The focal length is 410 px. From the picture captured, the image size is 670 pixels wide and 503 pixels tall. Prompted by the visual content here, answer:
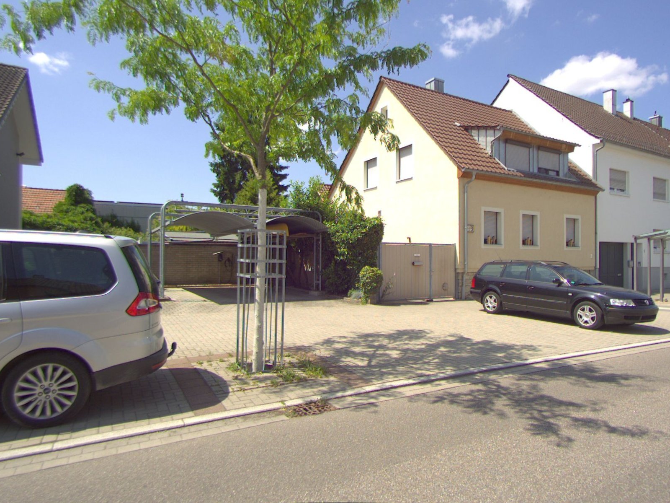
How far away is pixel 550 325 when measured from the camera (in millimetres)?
9430

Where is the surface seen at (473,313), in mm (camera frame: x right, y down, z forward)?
(3789, 1628, 11152)

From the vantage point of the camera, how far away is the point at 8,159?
17223mm

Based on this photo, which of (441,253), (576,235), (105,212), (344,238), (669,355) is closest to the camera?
(669,355)

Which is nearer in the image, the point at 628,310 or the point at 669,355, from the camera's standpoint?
the point at 669,355

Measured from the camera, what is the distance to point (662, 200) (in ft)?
79.1

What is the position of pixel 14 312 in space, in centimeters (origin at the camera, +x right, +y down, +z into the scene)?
(-275, 51, 358)

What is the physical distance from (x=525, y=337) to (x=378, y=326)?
2926mm

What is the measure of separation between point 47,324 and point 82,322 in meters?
0.26

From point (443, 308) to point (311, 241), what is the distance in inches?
255

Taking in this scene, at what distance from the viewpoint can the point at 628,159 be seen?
879 inches

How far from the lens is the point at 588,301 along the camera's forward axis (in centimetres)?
924

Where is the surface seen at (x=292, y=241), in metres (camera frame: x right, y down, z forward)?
(-1.80, -0.42, 17.92)

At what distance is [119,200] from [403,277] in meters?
39.1

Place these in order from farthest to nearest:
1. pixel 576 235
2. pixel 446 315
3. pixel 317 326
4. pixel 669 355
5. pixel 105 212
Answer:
pixel 105 212 > pixel 576 235 > pixel 446 315 > pixel 317 326 > pixel 669 355

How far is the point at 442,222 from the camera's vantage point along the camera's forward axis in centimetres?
1636

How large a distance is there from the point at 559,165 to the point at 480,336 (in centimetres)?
1533

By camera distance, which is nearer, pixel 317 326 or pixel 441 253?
pixel 317 326

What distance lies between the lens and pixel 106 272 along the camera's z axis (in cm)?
402

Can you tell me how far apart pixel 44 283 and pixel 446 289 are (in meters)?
13.9

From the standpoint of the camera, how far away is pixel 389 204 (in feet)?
63.5

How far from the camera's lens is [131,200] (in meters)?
44.1

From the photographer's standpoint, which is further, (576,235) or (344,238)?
(576,235)
